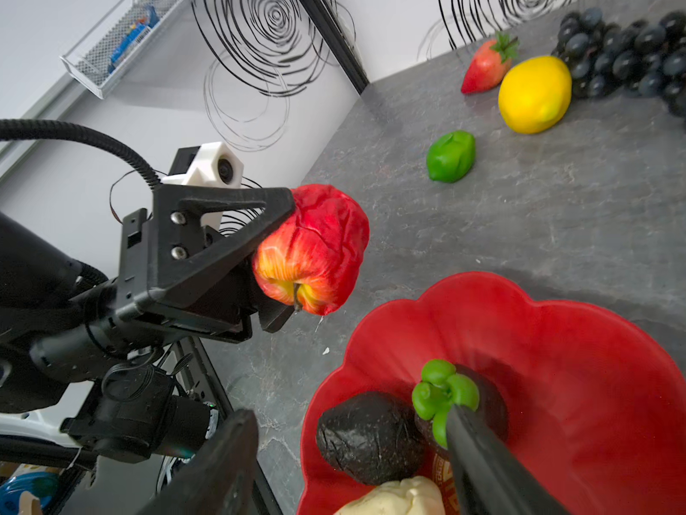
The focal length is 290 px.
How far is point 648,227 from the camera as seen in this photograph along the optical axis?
0.209 metres

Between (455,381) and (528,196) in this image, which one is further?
(528,196)

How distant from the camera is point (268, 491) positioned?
302 millimetres

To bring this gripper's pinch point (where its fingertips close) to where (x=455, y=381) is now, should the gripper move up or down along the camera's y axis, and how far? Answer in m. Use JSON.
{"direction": "down", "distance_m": 0.024}

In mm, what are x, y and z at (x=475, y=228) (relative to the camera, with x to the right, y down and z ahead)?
(144, -29, 307)

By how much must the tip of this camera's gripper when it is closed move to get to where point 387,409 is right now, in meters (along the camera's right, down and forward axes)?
(0.031, 0.054, 0.116)

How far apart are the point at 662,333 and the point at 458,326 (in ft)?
0.402

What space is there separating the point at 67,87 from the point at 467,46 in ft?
2.279

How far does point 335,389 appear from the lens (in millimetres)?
258

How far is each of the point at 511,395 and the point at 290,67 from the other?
76.4cm

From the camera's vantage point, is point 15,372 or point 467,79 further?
point 467,79

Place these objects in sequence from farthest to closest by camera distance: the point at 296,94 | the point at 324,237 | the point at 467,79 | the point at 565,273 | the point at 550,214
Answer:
the point at 296,94
the point at 467,79
the point at 550,214
the point at 565,273
the point at 324,237

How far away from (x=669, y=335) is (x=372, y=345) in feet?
0.661

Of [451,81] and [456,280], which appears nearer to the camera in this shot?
[456,280]

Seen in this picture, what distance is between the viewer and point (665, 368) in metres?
0.134

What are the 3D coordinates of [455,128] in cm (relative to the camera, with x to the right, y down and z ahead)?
(16.8, -18.0, 42.3)

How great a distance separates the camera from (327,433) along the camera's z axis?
0.700 ft

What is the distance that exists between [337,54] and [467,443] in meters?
0.872

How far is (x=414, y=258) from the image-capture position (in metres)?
0.341

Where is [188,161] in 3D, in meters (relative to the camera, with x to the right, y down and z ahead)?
(-0.121, -0.071, 0.229)

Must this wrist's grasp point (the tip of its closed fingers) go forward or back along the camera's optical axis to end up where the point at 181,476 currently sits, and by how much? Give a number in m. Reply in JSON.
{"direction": "back", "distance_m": 0.029}

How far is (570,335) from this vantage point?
0.567ft

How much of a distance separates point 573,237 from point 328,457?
0.848ft

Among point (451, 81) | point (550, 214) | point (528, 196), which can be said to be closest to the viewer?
point (550, 214)

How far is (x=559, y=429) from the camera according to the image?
0.598 ft

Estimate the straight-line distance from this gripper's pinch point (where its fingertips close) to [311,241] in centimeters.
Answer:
8.5

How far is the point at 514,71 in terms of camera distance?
0.313 meters
